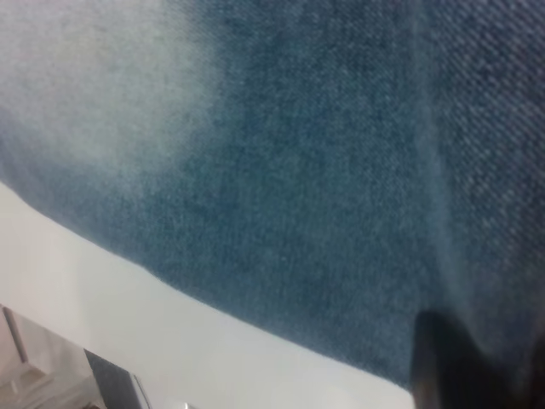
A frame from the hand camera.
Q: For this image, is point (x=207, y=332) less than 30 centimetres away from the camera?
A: yep
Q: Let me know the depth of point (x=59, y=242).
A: 23.4 centimetres
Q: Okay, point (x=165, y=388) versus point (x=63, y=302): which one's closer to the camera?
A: point (x=165, y=388)
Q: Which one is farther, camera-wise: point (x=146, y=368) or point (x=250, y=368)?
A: point (x=146, y=368)
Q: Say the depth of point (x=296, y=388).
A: 16.2 centimetres
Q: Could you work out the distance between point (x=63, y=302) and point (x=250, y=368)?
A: 12.4 centimetres
